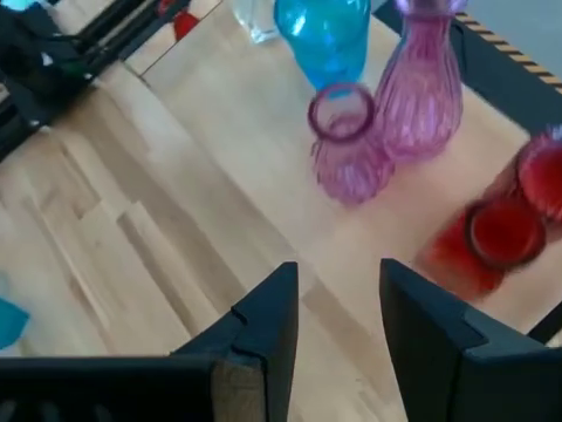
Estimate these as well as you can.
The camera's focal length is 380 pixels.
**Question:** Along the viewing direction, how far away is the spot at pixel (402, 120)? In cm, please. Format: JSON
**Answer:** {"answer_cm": 25.4}

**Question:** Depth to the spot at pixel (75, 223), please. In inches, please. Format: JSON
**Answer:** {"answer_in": 21.8}

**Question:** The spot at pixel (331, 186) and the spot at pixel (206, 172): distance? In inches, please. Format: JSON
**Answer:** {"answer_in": 11.1}

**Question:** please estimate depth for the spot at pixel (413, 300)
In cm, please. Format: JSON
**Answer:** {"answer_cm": 7.7}

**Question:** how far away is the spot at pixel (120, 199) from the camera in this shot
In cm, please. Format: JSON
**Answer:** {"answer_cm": 54.4}

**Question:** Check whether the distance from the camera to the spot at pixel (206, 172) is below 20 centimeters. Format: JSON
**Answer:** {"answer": false}

